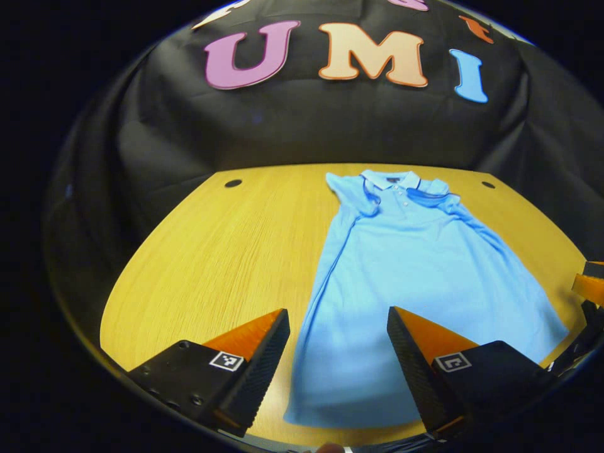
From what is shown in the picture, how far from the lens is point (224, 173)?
25.51 inches

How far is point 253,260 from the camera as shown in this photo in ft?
0.952

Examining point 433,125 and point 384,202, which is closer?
point 384,202

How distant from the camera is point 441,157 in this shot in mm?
534

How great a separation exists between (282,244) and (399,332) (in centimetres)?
23.5

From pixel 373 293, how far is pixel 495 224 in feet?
1.120

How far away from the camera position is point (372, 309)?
0.196 m

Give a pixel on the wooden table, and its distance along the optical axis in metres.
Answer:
(223, 251), 0.312 metres

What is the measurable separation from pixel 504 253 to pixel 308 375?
0.357 metres

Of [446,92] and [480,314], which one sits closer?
[480,314]

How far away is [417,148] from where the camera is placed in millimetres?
530

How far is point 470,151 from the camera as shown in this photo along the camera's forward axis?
0.489m

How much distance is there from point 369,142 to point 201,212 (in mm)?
522

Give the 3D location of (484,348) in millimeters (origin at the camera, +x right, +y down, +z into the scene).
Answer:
(82, 68, 47)

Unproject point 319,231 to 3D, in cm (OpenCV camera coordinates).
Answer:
(2.8, 0.9, 33.0)

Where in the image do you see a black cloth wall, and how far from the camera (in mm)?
[329,126], 524 mm

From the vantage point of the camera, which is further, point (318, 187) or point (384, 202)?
point (318, 187)

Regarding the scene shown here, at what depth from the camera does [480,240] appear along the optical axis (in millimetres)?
245

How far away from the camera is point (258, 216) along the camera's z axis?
1.279 feet
